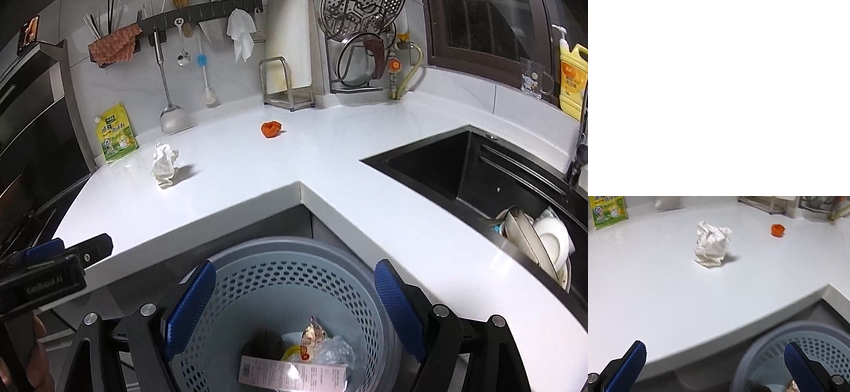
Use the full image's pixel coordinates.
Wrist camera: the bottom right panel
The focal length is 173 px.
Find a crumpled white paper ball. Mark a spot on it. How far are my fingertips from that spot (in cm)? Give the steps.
Where the fingertips would meet: at (715, 339), depth ≈ 13.1 cm
Crumpled white paper ball: at (711, 245), depth ≈ 25.4 cm
Ahead = object depth − fingertip depth = 25.4 − 13.1 = 12.3 cm
Right of the fingertips ≈ -0.6 cm
Down from the fingertips ≈ -10.9 cm
Total distance = √(ahead² + right² + down²) = √(12.3² + (-0.6)² + (-10.9)²) = 16.4 cm
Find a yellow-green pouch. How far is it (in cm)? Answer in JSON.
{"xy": [607, 204], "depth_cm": 46.1}
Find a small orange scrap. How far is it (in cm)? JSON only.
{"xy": [777, 230], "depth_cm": 38.8}
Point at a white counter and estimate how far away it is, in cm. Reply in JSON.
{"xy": [647, 297], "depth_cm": 22.7}
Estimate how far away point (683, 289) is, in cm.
24.2
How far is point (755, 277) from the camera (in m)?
0.27
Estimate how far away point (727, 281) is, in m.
0.26
